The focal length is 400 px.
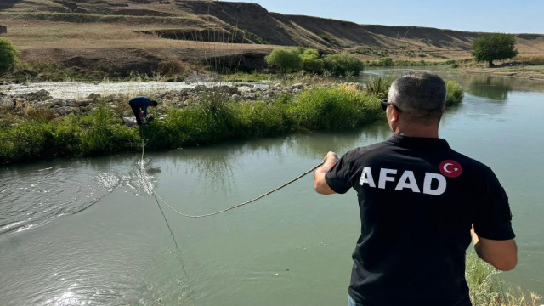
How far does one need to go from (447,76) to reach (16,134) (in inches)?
1483

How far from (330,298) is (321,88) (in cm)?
1067

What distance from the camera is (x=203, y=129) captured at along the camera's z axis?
10.9 meters

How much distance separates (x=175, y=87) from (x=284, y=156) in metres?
10.8

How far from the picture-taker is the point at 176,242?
219 inches

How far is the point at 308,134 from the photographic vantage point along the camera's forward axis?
12461 millimetres

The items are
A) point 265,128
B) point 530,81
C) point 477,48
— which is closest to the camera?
point 265,128

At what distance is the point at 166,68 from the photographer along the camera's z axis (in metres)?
29.6

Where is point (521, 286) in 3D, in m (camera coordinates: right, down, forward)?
(2.79, 1.50, 4.49)

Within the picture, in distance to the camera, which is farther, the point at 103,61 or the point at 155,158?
the point at 103,61

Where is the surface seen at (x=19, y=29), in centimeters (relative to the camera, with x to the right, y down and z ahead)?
(-2548, -1246, 4050)

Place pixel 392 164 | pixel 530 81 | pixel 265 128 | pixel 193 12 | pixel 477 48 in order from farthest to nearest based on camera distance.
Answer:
pixel 193 12, pixel 477 48, pixel 530 81, pixel 265 128, pixel 392 164

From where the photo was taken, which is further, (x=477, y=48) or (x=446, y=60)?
(x=446, y=60)

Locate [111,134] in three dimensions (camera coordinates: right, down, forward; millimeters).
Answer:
(-3946, -450, 9898)

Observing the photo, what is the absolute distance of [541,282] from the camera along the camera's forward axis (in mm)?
4555

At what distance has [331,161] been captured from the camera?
2234mm

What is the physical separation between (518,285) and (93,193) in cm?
668

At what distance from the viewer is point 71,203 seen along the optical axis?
683 centimetres

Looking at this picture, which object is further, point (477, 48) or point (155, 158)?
point (477, 48)

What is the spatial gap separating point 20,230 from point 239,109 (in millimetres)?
7151

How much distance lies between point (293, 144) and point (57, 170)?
5897mm

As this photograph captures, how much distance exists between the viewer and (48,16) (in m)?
47.9

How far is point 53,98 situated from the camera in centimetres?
1443
